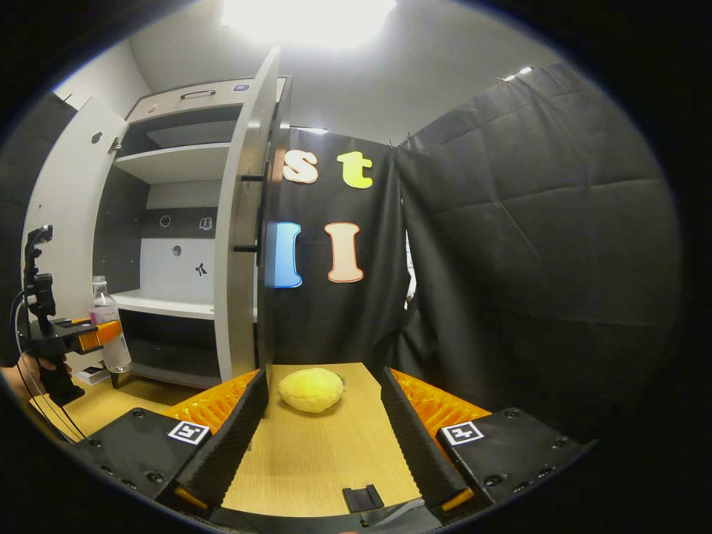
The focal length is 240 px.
Estimate the camera's range to the spot at pixel 455,312. Use a full sentence. -> The distance between the lens and the spot at pixel 455,312 is 79.8 cm.
Assess if the spot at pixel 380,144 is at a larger distance from the camera than the spot at pixel 467,177. Return a boolean. -> True
Work out how far the spot at pixel 318,305 is from the camera's viewpoint. Use a full sentence. -> The spot at pixel 318,305 lies at roughly 98.5 cm from the camera.
How far away from the viewer does the spot at pixel 343,246 sit? Use a full sentence. -> The z-distance from the camera to the spot at pixel 343,246 is 103.5 cm.
the depth at the spot at pixel 128,305? Use a full sentence. -> Looking through the camera, the spot at pixel 128,305 is about 36.9 cm away.
Could you estimate how far the spot at pixel 494,265 is from the camera? Use a full sentence. -> Measured from the camera, the spot at pixel 494,265 is 65.0 cm away.
How far is the spot at pixel 343,246 to the spot at pixel 494,265? Use a full sentence. -> The segment joining the spot at pixel 343,246 and the spot at pixel 494,265 has a length of 63.2 cm.
